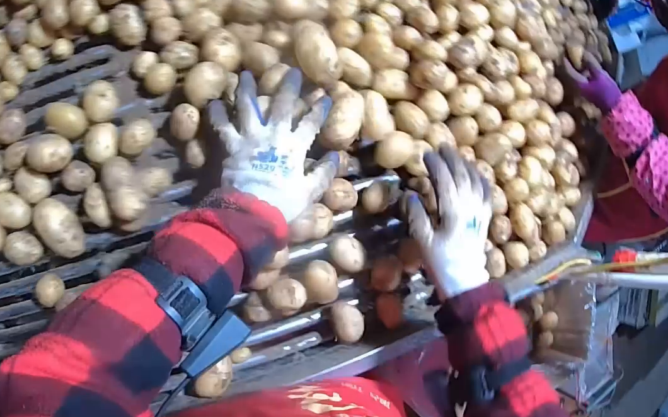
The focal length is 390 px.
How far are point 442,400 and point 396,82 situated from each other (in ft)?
1.369

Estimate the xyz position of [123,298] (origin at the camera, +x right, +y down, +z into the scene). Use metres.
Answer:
(-0.159, 0.070, 0.260)

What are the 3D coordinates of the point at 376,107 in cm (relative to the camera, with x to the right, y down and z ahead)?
(5.6, -12.9, 48.3)

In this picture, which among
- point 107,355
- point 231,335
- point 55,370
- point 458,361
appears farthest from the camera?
point 458,361

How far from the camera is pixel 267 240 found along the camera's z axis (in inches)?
13.90

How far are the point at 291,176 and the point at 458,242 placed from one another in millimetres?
191

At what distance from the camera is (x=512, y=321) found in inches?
14.88

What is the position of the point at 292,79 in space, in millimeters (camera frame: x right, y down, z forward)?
(-44, -143, 413)

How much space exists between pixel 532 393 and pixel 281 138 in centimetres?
37.6

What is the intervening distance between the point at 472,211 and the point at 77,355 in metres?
0.400

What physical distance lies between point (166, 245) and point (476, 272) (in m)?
0.321

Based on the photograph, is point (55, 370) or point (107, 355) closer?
point (55, 370)

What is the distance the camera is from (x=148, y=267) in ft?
1.027

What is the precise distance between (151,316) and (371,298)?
1.129 feet

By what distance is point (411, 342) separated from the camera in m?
0.528

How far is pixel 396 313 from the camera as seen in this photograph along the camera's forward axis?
555mm

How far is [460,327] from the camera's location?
1.280 ft

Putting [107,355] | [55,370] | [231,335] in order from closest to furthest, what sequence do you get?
[55,370]
[107,355]
[231,335]

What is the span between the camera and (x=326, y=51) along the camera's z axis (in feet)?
1.402

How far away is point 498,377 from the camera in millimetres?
348

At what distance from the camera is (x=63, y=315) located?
0.759ft

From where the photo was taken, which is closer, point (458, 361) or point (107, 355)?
point (107, 355)
